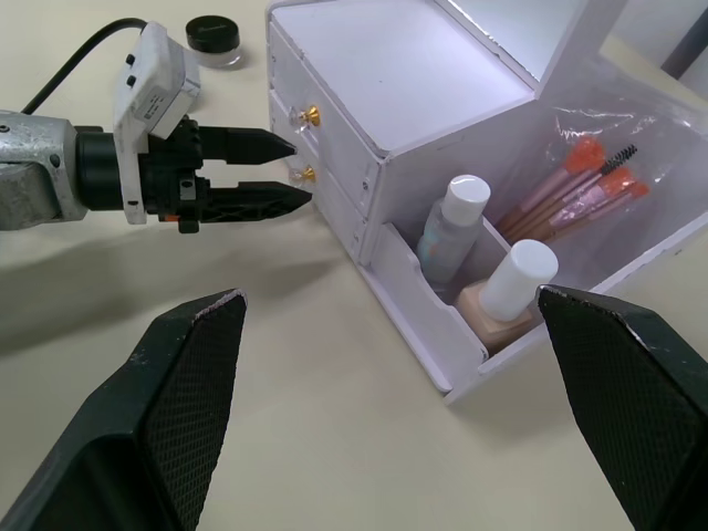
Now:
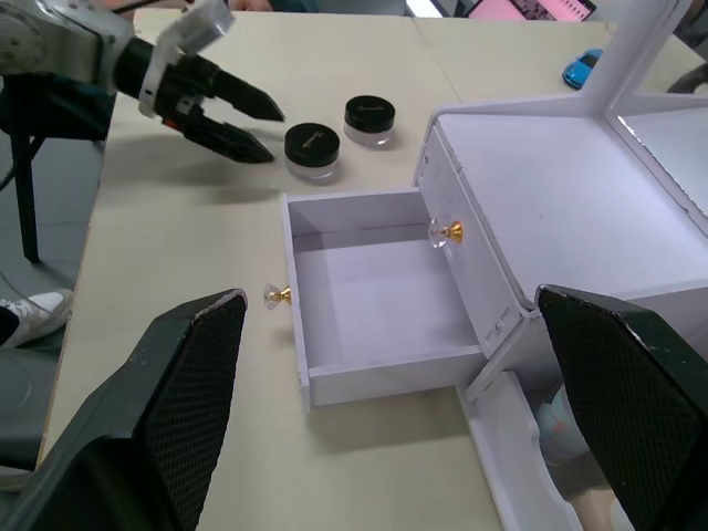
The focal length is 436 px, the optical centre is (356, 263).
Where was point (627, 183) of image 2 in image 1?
[448, 41]
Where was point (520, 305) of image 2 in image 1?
[376, 156]
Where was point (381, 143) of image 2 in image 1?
[233, 62]
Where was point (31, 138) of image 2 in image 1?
out of view
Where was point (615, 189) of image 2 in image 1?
[439, 49]
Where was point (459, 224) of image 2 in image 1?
[314, 107]
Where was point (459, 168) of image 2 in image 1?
[302, 55]
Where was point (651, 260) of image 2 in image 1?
[473, 99]
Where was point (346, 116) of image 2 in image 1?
[190, 41]
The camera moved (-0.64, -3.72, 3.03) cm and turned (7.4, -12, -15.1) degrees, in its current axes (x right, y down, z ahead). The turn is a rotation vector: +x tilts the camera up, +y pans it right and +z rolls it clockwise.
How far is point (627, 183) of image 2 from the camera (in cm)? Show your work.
Match in image 1: (448, 41)
Lens distortion: small
Without the rotation = (448, 41) rotated by (-7.4, 12, 15.1) degrees = (591, 137)
Parallax in y = 137 - 183 = -46 px
Pixels from centre = 137 - 263 = -126 px
Depth = (focal length × move down - pixels from centre × move ahead) / parallax = (436 × (-3.72) - (-126) × 3.03) / (-46) = (-1621.92 - (-381.78)) / (-46) = -1240.14 / (-46) = 27.0 cm
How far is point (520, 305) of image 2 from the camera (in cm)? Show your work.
Match in image 1: (376, 156)
Lens distortion: small
Without the rotation = (376, 156) rotated by (-7.4, 12, 15.1) degrees = (488, 232)
Parallax in y = 232 - 305 = -73 px
Pixels from centre = 232 - 263 = -31 px
Depth = (focal length × move down - pixels from centre × move ahead) / parallax = (436 × (-3.72) - (-31) × 3.03) / (-73) = (-1621.92 - (-93.93)) / (-73) = -1527.99 / (-73) = 20.9 cm
